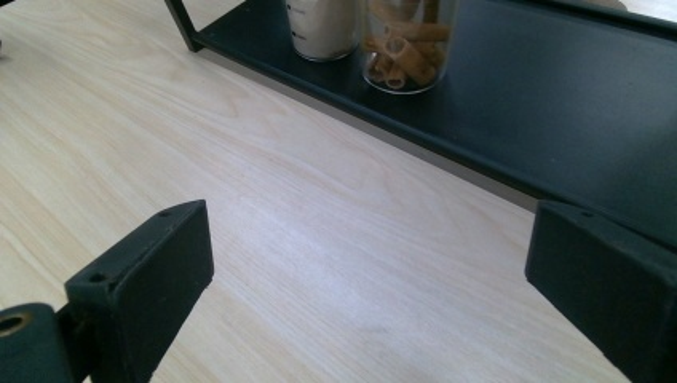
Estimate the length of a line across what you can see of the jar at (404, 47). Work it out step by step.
True size ~ 5.9 cm
Edge pixels: (361, 47), (449, 47)
Size in pixels = 449 - 361 = 88 px
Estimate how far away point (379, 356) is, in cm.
16.1
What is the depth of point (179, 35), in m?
0.331
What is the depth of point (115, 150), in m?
0.249
